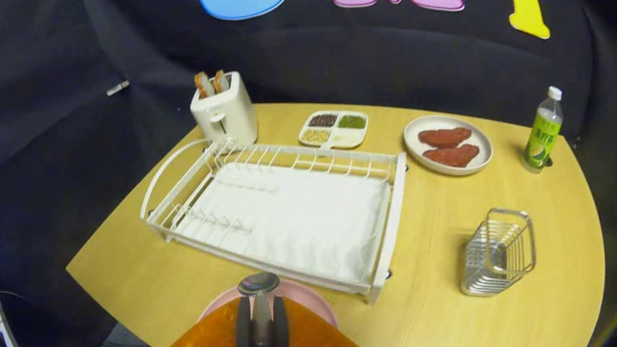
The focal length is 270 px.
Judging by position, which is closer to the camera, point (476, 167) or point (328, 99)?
point (476, 167)

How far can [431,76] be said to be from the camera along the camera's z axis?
69.3cm

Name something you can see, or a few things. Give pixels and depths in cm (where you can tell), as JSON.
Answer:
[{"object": "pink plate", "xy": [313, 295], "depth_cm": 33.6}, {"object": "dark spoon", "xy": [258, 285]}, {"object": "divided snack tray", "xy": [333, 129], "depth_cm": 66.6}, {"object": "green bottle", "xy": [543, 131]}, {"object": "white toaster", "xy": [224, 109], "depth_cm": 56.4}, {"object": "white dish rack", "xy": [283, 211], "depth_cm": 47.7}]

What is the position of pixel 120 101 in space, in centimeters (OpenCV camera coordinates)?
(-63.2, -30.4, 75.3)

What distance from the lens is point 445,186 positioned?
488 millimetres

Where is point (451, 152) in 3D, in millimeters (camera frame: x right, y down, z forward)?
(314, -56, 535)

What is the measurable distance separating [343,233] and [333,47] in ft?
1.95

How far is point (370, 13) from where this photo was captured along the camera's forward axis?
1.978ft

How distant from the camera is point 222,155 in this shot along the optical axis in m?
0.65

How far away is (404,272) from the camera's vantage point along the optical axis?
363 mm

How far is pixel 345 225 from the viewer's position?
436 mm

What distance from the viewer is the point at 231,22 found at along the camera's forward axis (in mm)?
684

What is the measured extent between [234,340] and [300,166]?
1.634 feet

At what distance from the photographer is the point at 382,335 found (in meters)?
0.28

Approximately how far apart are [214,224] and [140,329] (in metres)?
0.26

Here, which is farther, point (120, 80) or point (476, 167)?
point (120, 80)

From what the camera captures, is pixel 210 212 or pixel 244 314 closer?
pixel 244 314

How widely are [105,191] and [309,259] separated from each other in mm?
790
